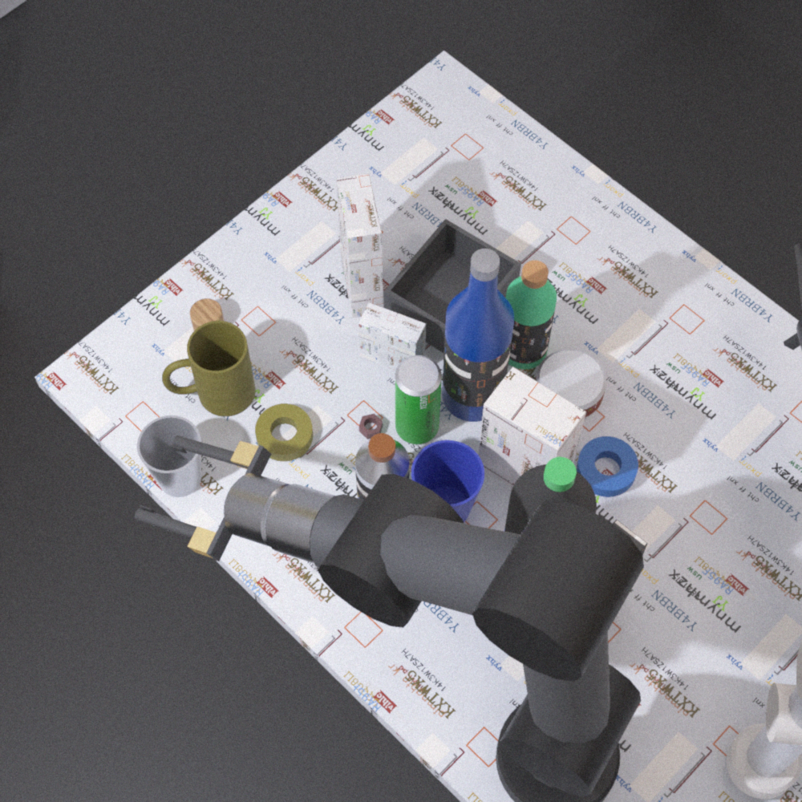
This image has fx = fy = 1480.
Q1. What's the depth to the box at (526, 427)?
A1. 1.61 m.

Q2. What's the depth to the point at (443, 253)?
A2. 1.90 m.

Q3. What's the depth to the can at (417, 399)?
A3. 1.67 m.

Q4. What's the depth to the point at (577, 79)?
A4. 2.97 m.

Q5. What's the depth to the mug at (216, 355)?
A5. 1.80 m.

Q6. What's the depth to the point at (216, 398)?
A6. 1.76 m.

